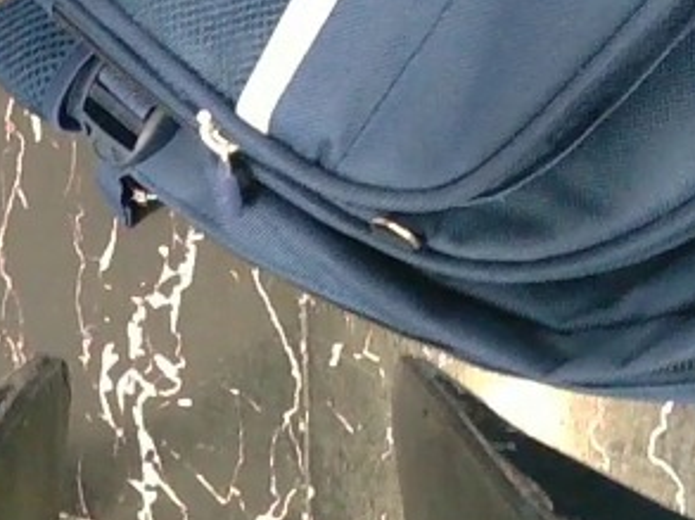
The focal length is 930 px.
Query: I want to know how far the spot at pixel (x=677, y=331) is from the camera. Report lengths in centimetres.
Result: 18.5 cm
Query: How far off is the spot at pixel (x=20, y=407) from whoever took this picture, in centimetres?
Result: 11.7 cm
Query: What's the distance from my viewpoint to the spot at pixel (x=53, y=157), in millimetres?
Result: 400 mm
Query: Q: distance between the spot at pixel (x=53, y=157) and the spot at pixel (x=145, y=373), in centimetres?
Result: 10.5 cm
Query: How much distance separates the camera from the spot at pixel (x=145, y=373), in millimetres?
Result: 384 mm
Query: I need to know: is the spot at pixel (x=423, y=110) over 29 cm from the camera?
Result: no
